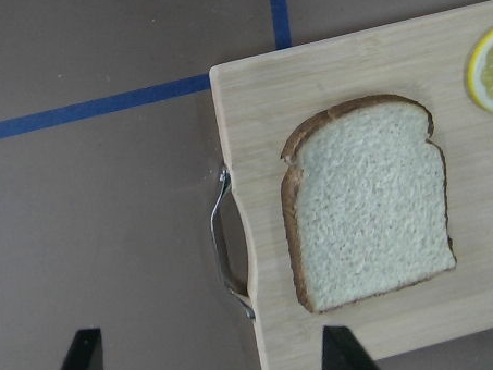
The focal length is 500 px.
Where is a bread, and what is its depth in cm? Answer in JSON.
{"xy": [365, 177], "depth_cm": 31.6}
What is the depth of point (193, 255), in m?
0.35
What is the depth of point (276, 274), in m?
0.34
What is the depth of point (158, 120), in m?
0.31
